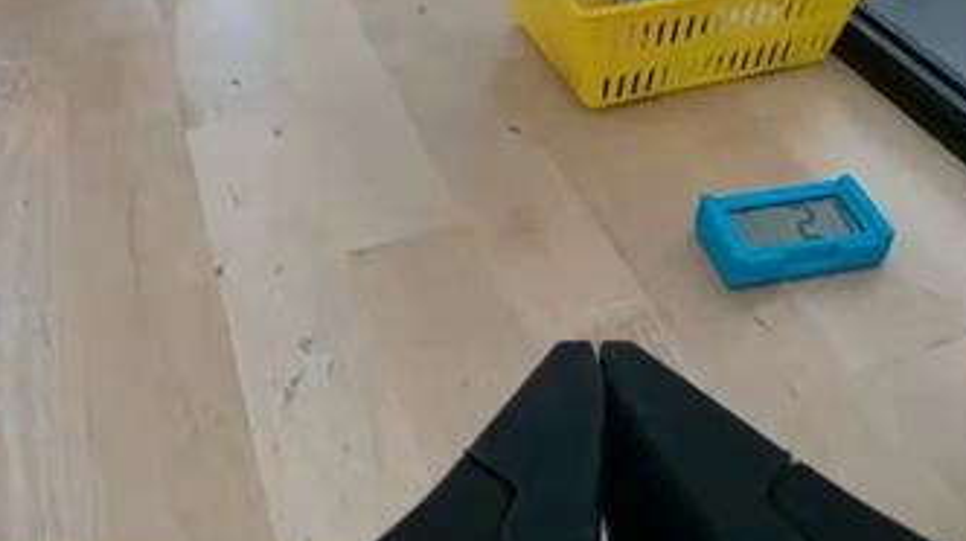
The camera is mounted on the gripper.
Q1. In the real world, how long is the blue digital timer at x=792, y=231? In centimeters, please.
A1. Roughly 6.6 centimeters at its longest.

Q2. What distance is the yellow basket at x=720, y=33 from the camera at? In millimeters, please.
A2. Looks like 411 millimeters.

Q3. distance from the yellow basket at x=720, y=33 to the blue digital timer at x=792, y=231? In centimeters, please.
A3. roughly 10.8 centimeters

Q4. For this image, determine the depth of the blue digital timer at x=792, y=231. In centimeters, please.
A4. About 34.5 centimeters from the camera.

